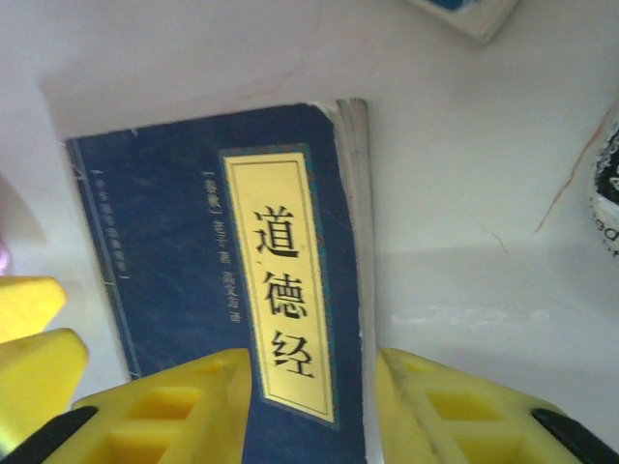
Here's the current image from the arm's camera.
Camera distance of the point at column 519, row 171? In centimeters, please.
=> 9.6 centimeters
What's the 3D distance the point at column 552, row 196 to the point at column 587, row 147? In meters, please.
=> 0.013 meters
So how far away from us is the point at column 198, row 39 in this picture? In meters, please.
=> 0.124 meters
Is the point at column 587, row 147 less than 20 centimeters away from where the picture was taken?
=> yes
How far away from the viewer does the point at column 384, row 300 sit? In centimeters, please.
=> 12.3 centimeters
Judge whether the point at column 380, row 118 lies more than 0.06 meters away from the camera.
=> yes
